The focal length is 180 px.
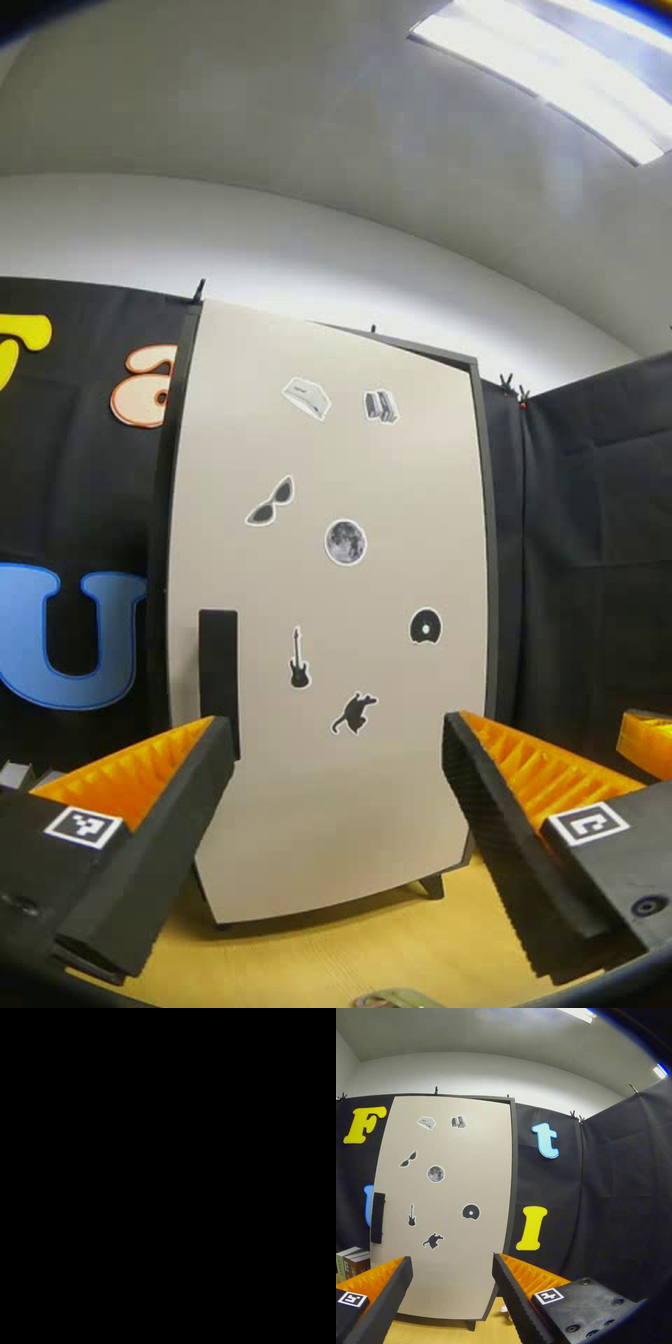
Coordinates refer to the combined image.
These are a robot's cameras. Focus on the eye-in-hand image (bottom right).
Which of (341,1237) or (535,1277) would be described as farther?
(341,1237)

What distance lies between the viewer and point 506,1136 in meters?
0.480

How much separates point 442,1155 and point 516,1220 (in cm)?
70.0

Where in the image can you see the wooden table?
(448, 1343)

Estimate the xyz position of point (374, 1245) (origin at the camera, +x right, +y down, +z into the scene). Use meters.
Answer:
(-0.346, 0.231, 0.340)

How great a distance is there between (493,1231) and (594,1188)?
0.897 metres

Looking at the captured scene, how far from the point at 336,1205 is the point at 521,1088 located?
1.663 m

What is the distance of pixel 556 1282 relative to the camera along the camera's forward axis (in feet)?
0.315

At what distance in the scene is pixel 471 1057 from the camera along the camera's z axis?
1.244m

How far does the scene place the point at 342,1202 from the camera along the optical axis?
2.174ft

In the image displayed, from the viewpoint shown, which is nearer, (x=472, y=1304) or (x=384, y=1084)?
(x=472, y=1304)

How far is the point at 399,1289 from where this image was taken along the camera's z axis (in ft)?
0.273

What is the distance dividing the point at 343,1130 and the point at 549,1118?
4.706 feet

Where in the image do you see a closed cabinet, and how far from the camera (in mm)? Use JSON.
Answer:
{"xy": [448, 1208], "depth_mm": 407}

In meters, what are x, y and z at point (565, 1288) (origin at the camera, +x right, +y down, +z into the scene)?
(0.045, 0.073, 0.080)

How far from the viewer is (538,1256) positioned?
3.321 ft

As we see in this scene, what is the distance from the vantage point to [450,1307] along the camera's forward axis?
1.165 ft

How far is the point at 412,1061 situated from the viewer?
1070 mm

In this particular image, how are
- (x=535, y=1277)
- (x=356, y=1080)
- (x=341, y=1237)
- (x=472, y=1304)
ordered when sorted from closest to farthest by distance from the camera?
(x=535, y=1277) → (x=472, y=1304) → (x=341, y=1237) → (x=356, y=1080)
